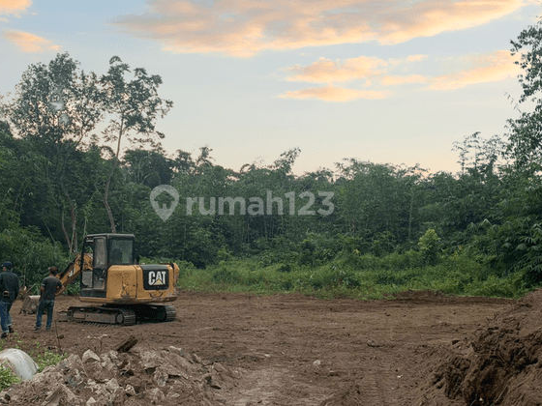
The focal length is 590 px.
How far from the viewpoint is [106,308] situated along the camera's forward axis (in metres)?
14.7

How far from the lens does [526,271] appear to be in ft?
65.0

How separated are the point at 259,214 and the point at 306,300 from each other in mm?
17992

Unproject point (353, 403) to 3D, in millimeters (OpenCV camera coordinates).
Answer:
(1077, 2621, 7708)

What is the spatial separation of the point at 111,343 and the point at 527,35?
22.1m

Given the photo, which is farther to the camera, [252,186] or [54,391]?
[252,186]

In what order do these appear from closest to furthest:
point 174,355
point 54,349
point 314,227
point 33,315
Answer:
point 174,355 < point 54,349 < point 33,315 < point 314,227

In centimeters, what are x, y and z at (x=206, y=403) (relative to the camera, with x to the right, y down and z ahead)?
(-83, 259, 752)

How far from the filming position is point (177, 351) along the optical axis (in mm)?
9498

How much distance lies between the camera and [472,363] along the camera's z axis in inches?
275

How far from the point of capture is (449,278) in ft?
71.1

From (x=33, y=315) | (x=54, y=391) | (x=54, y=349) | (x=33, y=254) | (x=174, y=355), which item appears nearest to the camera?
(x=54, y=391)

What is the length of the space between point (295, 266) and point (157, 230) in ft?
32.6

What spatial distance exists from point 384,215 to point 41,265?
1876 cm

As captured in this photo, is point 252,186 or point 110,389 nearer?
point 110,389

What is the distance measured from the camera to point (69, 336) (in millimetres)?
12732

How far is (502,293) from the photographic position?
1978 centimetres

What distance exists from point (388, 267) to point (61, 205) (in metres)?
17.6

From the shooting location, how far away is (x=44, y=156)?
30165mm

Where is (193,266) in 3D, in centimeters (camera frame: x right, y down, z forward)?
(-403, 328, 3015)

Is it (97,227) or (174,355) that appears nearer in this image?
(174,355)

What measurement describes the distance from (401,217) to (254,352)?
2393 cm

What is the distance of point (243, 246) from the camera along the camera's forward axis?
37052 millimetres
